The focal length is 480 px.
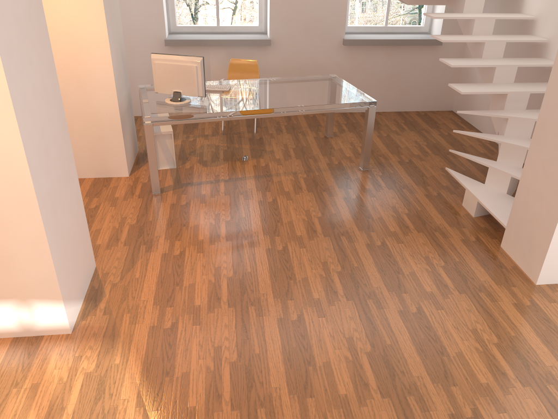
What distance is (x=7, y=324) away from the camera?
2.86 metres

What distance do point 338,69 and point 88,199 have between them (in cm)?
375

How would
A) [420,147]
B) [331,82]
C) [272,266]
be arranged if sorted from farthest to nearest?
1. [420,147]
2. [331,82]
3. [272,266]

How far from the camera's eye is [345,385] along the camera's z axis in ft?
8.67

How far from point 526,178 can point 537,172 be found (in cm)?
14

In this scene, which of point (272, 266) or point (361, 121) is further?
point (361, 121)

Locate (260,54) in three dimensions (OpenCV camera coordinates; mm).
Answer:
(-246, -2018, 6314)

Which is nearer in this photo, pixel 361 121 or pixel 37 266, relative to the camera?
pixel 37 266

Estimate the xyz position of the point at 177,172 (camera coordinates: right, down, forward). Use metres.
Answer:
(-1.05, -0.38, 4.99)

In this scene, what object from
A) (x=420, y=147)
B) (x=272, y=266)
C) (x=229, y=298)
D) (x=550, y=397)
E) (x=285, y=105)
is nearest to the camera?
(x=550, y=397)

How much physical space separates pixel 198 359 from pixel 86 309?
35.1 inches

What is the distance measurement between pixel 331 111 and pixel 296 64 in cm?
201

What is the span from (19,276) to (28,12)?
4.66ft

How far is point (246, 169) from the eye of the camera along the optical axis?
200 inches

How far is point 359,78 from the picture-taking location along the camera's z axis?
6.62 meters

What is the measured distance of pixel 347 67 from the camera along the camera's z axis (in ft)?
21.4

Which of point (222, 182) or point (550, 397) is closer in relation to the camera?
point (550, 397)

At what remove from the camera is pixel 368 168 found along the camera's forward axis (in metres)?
5.11

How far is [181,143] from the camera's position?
18.7 feet

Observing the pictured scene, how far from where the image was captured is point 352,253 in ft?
12.3

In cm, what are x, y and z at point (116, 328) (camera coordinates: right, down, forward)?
(-101, 74, 300)

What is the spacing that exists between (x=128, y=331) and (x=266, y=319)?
856mm

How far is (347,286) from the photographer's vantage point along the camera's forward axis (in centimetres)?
340
